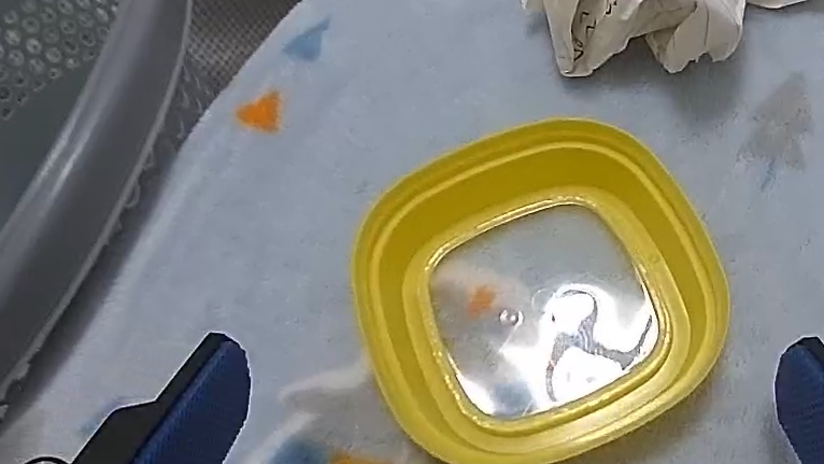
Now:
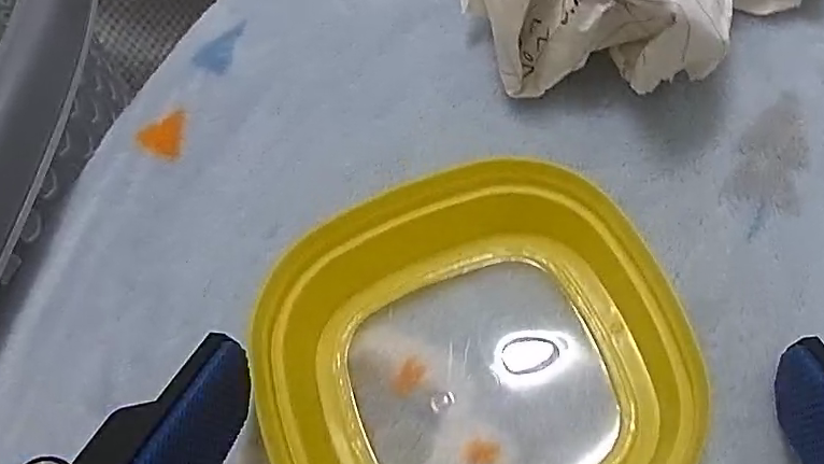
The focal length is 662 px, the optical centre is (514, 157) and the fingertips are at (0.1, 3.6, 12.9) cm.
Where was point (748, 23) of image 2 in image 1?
[762, 15]
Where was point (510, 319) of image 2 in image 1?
[567, 251]
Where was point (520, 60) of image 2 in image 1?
[572, 45]
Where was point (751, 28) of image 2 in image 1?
[765, 20]
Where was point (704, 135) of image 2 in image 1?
[724, 106]
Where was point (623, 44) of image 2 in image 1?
[656, 31]
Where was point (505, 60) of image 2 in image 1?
[559, 46]
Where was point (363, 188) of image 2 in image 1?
[441, 149]
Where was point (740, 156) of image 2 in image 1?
[755, 124]
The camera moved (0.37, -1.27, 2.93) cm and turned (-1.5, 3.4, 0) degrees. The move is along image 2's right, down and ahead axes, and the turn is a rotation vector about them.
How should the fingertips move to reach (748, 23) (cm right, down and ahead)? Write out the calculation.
Match in image 1: (762, 15)
Lens distortion: too large to triangulate
Depth ≈ 15.7 cm
Right of the camera ≈ 5.9 cm
Down from the camera ≈ -3.4 cm
From the fingertips = (right, down, depth) − fingertips = (5.9, -3.4, 15.7) − (0.1, 3.6, 12.9) = (5.8, -7.0, 2.8) cm
Would closing now pinch that exact spot? no
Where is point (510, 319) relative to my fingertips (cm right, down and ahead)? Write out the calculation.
Match in image 1: (567, 251)
Lens distortion: small
Without the rotation = (567, 251) rotated by (1.5, -3.4, 0) degrees = (527, 233)
Disparity in y = 233 − 319 = -86 px
Pixels from centre = 233 − 157 = 76 px
Depth = (focal length × move down − pixels from centre × move ahead) / disparity = (662 × (-1.27) − 76 × 2.93) / (-86) = (-840.74 − 222.68) / (-86) = -1063.42 / (-86) = 12.4 cm
Right of the camera = (x − centre x) × depth / focal length = (510 − 514) × 12.4 / 662 = -0.1 cm
Down from the camera = (y − centre y) × depth / focal length = (319 − 157) × 12.4 / 662 = 3.0 cm
From the fingertips = (right, down, depth) − fingertips = (-0.1, 3.0, 12.4) − (0.1, 3.6, 12.9) = (-0.2, -0.6, -0.5) cm
Would closing now pinch that exact spot? yes
